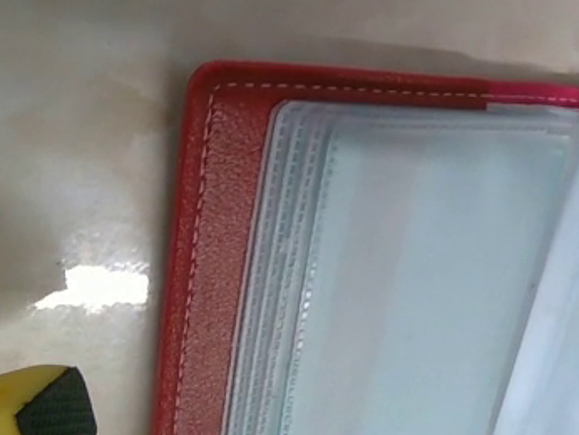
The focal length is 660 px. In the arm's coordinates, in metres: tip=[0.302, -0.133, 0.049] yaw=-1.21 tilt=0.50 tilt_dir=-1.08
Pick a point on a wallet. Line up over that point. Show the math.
Wallet: at (194, 307)
Spot straight below the gripper: (276, 308)
Gap right in the picture ≈ -0.013 m
Gap up in the picture ≈ 0.002 m
Picture right, in the arm's axes = (cos(yaw), sin(yaw)) = (cos(-1.21), sin(-1.21)) = (0.353, -0.936)
Picture up, in the arm's axes = (-sin(yaw), cos(yaw)) = (0.936, 0.353)
Move = gap right × picture right + gap up × picture up = -0.013 × (0.353, -0.936) + 0.002 × (0.936, 0.353) = (-0.003, 0.013) m
Target = tip + move = (0.302, -0.133) + (-0.003, 0.013) = (0.299, -0.120) m
Length of the move = √((-0.003)² + 0.013²) = 0.013 m
Lined up before moving (within 0.02 m)? 0.013 < 0.02, so yes
